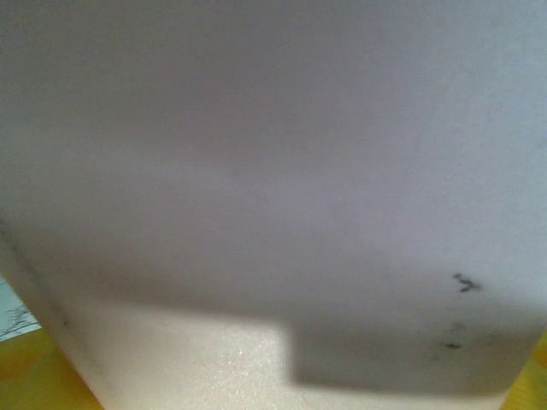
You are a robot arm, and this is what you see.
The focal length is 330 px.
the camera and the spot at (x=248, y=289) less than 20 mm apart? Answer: No
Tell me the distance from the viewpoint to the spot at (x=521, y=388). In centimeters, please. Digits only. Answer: 5.7
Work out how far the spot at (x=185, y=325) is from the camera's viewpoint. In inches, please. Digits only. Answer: 2.2
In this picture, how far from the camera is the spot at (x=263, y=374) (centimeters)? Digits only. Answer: 6.1
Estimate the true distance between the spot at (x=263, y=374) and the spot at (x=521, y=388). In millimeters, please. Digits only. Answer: 45
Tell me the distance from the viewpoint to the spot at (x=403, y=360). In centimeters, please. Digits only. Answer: 5.7
